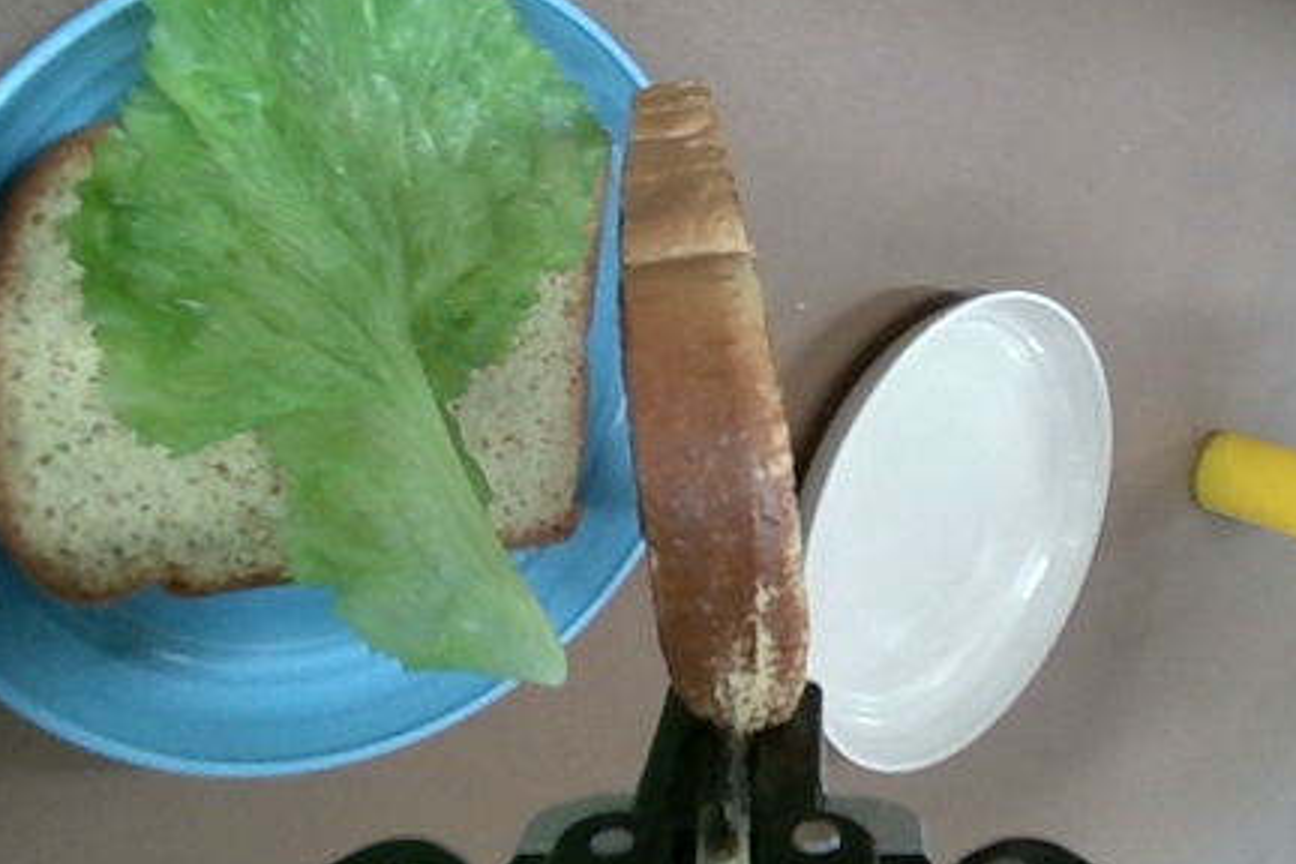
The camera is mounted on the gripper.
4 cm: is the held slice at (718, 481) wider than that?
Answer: no
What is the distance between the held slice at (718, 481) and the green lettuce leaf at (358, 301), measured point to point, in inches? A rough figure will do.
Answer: Roughly 6 in.
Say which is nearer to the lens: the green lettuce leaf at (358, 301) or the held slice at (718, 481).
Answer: The held slice is nearer.
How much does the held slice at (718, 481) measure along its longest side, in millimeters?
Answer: Roughly 89 mm at its longest.
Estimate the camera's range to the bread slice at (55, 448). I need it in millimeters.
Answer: 235 mm.
